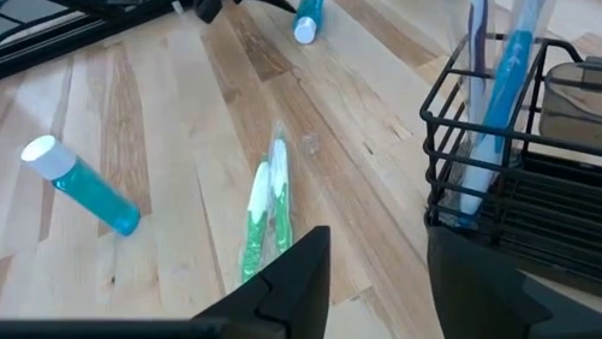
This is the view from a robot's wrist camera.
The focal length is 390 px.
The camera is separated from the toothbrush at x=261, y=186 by 30 cm.
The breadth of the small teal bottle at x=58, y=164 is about 2 cm.
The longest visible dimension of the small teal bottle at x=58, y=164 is 9 cm.
